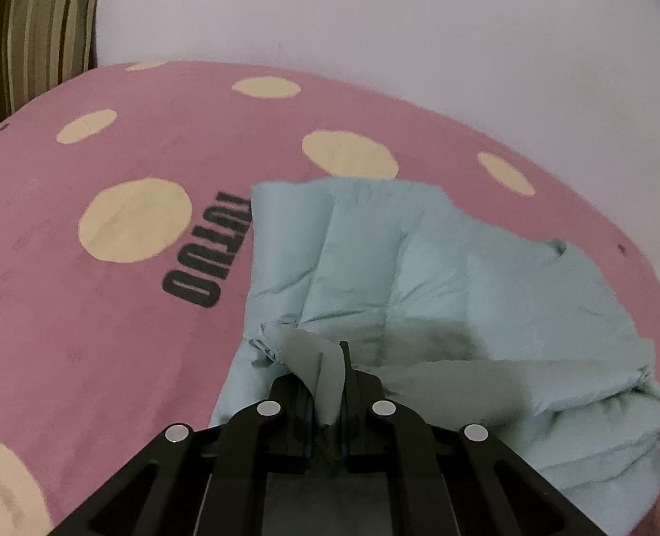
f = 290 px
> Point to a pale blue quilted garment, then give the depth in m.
(x=423, y=276), 0.22 meters
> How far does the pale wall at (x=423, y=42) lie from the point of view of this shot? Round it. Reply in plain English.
Around 0.43 meters.
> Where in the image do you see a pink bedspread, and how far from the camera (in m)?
(x=89, y=352), 0.13 meters
